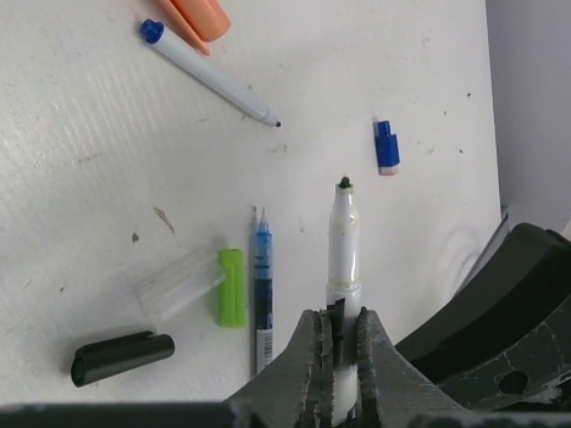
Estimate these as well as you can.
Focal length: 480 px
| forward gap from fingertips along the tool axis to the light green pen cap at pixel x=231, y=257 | 2.8 inches. |
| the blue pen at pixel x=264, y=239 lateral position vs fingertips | Left: 1.8 inches. |
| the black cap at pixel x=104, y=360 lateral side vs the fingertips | Left. |
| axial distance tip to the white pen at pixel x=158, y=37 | 4.4 inches. |
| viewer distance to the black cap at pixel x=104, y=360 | 7.2 inches. |
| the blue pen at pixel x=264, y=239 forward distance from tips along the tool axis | 3.6 inches. |
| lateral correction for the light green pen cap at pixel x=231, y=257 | Left. |
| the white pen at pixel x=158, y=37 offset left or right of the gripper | Left: 3.1 inches. |
